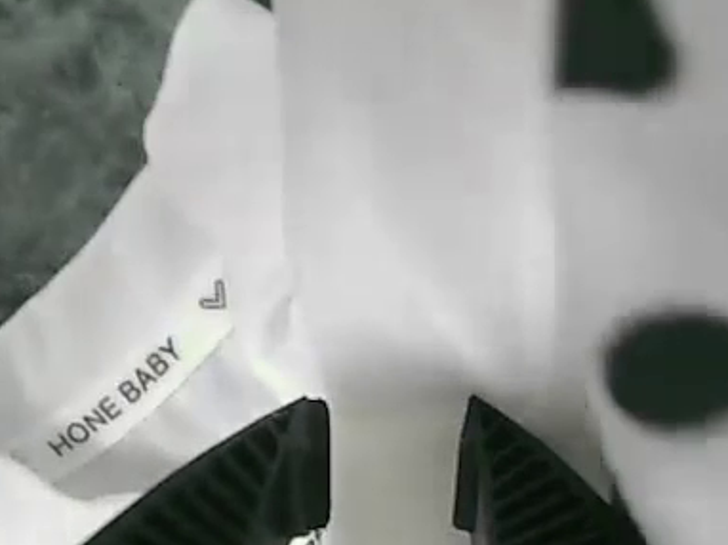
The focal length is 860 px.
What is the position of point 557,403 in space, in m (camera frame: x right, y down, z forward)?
(0.031, 0.021, 0.137)

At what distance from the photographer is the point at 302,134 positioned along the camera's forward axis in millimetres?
142

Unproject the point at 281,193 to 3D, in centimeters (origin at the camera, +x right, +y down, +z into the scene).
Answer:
(-1.4, -1.3, 14.4)

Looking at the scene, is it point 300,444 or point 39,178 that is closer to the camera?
point 300,444

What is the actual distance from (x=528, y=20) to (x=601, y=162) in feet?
0.083

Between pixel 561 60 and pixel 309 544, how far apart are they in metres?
0.090

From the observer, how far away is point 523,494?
0.109 metres

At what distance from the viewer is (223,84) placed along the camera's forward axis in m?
0.141

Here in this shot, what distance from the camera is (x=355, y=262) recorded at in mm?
138

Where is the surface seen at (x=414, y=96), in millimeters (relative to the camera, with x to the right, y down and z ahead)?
(8, -28, 136)

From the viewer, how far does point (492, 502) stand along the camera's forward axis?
10.8cm

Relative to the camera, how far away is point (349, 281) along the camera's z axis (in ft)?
0.454

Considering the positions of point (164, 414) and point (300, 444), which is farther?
point (164, 414)

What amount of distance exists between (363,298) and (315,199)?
18 mm

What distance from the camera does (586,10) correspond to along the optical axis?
136 millimetres

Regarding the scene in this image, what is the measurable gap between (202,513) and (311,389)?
0.137ft

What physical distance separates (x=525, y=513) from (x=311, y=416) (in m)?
0.036

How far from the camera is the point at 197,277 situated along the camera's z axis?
0.146 meters

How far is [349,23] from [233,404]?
6.8 centimetres

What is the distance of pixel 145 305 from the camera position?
0.147 metres

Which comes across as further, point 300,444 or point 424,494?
point 424,494
